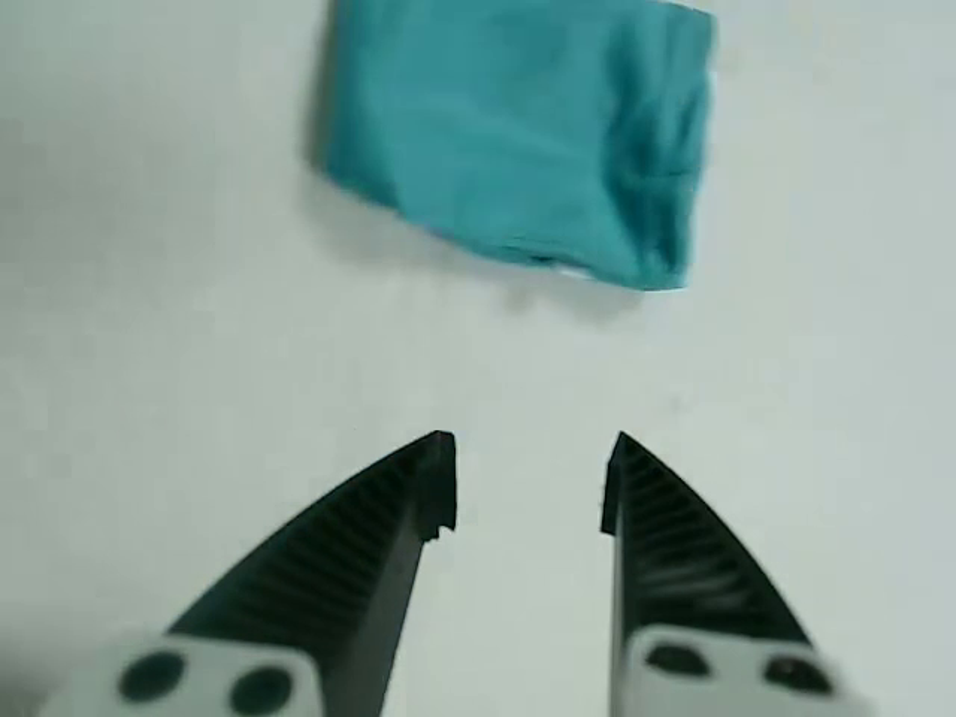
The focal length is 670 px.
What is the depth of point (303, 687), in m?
0.072
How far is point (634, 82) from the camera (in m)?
0.294
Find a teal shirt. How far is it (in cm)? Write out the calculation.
Pixel: (525, 126)
Endpoints: (317, 100), (703, 153)
Size in the image = sqrt((703 - 317)^2 + (153 - 100)^2) = 390 px
Physical size ≈ 16.9 cm
Distance = focal length * physical size / size in the image = 670 * 16.9 / 390 = 29.0 cm
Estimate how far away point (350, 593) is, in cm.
9.0
